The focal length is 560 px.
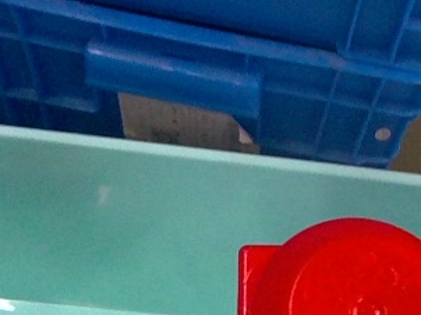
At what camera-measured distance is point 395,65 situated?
0.32 metres

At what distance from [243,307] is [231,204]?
119mm

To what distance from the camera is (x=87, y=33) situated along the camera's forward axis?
1.118ft

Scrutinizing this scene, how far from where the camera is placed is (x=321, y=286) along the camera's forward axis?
0.236 ft

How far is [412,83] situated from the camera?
0.32m

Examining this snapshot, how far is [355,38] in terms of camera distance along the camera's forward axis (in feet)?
1.04

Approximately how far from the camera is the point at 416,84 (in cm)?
32.5

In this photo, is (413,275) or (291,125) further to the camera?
(291,125)

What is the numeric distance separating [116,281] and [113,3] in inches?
6.56

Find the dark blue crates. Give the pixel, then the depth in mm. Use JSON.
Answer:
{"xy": [239, 2], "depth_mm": 317}

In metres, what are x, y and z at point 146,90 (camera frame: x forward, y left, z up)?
(0.344, 0.037, 0.039)

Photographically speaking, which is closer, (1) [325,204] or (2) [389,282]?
(2) [389,282]

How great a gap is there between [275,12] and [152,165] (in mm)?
158

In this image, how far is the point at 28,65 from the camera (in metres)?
0.36

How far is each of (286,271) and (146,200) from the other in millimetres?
134

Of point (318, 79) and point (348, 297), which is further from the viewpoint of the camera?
point (318, 79)

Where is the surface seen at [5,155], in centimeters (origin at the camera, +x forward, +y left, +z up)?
(19.6, 6.8, 0.0)

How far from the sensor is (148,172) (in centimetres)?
19.6
